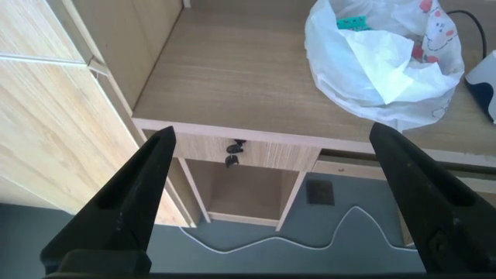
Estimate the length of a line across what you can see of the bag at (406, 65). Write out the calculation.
True span ~ 26.6 cm
Opposite edges: (310, 65), (463, 65)
Span in the image = 463 - 310 = 153 px
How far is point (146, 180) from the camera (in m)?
0.093
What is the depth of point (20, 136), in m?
0.472
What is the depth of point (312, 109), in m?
0.423
